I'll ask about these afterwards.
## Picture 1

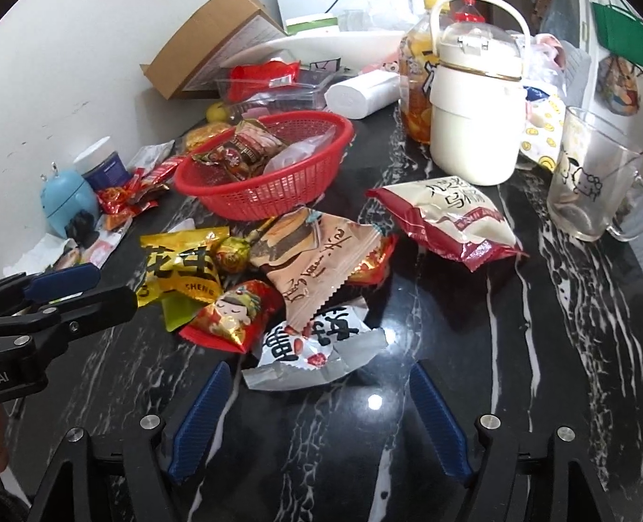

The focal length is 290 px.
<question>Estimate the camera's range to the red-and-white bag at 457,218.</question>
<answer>Approx. 0.174 meters</answer>
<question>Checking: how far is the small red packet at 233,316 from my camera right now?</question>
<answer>Approx. 0.146 meters</answer>
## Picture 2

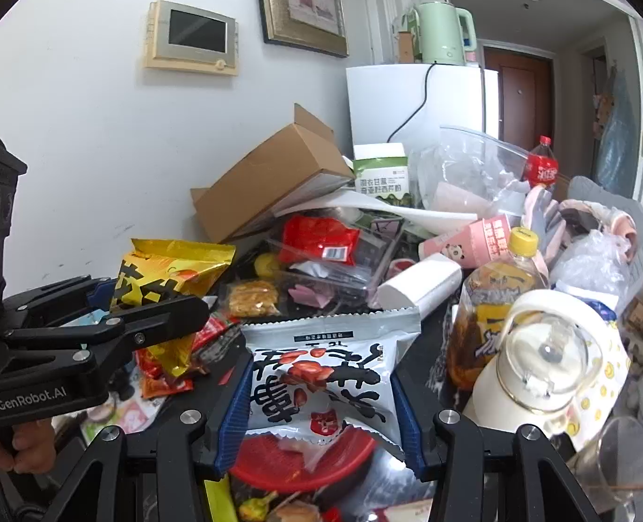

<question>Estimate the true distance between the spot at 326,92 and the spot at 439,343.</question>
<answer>Approx. 0.904 meters</answer>
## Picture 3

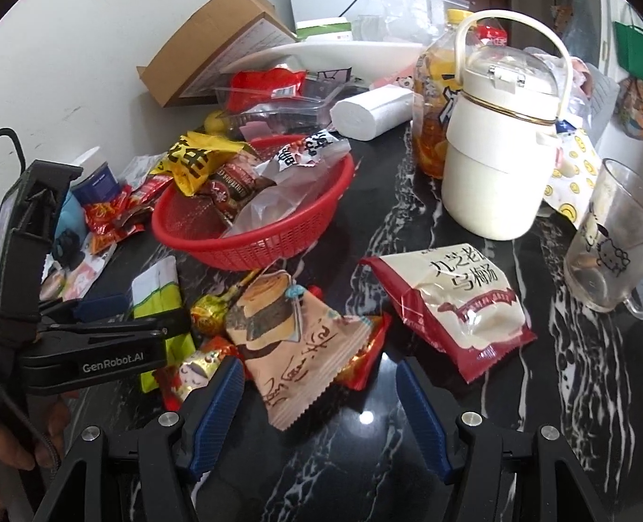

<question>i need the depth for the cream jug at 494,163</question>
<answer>Approx. 0.174 meters</answer>
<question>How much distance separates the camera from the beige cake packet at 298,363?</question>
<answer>Approx. 0.123 meters</answer>
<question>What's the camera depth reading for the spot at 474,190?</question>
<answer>Approx. 0.204 meters</answer>
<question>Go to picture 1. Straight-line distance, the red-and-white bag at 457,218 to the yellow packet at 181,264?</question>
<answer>Approx. 0.189 meters</answer>
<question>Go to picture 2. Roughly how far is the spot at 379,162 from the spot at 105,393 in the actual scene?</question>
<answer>Approx. 0.649 meters</answer>
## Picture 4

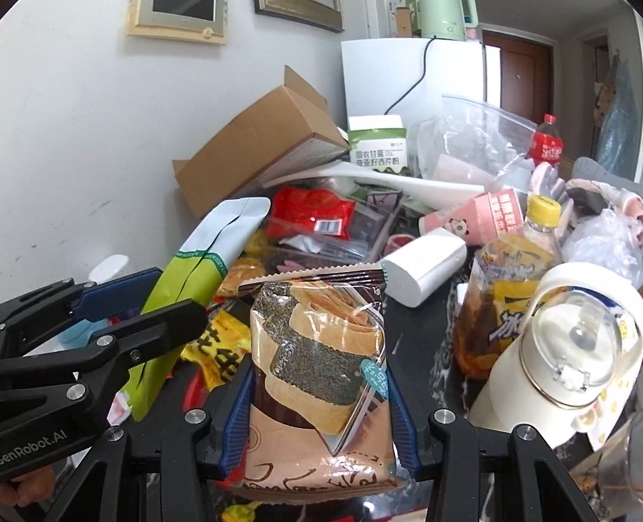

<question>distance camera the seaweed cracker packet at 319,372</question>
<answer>Approx. 0.100 meters</answer>
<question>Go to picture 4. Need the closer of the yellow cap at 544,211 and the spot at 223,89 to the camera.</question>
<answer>The yellow cap at 544,211</answer>
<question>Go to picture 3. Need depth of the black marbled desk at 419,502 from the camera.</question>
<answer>Approx. 0.106 meters</answer>
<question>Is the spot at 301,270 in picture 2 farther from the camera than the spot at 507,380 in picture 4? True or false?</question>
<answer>True</answer>
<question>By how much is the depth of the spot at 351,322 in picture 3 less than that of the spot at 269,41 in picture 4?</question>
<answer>0.454 meters</answer>
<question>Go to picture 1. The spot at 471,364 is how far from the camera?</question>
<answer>Approx. 0.145 meters</answer>
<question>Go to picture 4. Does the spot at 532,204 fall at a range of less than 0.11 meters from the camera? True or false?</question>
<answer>False</answer>
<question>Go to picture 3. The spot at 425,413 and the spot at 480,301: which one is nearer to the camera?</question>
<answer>The spot at 425,413</answer>
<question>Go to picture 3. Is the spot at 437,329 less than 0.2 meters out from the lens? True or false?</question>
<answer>True</answer>
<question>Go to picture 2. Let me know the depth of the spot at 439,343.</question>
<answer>Approx. 0.374 meters</answer>
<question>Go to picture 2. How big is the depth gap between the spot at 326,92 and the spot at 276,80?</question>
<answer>Approx. 0.236 meters</answer>
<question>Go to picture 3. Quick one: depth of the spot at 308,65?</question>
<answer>Approx. 0.505 meters</answer>
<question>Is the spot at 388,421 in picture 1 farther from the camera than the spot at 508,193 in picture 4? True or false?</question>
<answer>False</answer>
